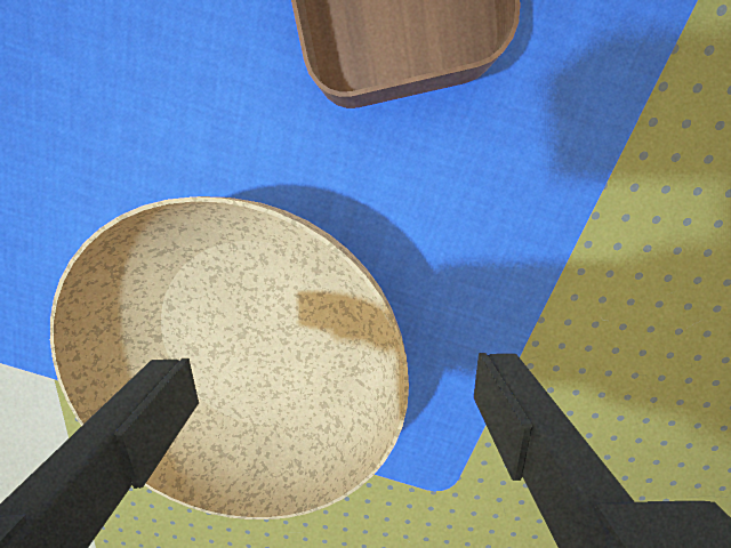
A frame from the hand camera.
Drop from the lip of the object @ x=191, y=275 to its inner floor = 3.4 centimetres
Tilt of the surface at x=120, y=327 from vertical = 39 degrees
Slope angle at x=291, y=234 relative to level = 42 degrees
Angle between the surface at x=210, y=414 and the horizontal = 34 degrees
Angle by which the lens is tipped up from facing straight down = 17 degrees
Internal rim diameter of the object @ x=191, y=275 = 13.9 centimetres
